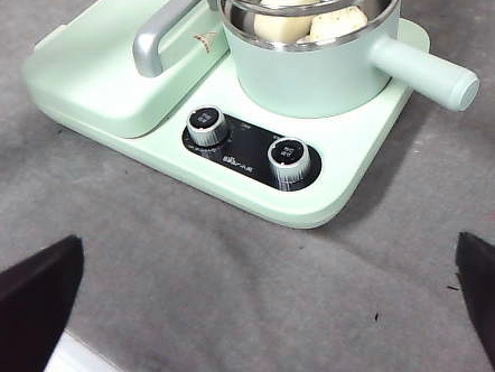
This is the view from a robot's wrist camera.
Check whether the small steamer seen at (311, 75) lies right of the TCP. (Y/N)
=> Y
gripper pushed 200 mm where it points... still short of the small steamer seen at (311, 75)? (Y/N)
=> Y
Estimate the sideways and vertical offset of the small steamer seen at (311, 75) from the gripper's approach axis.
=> 34 mm to the right / 35 mm down
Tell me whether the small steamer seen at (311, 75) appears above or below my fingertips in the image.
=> above
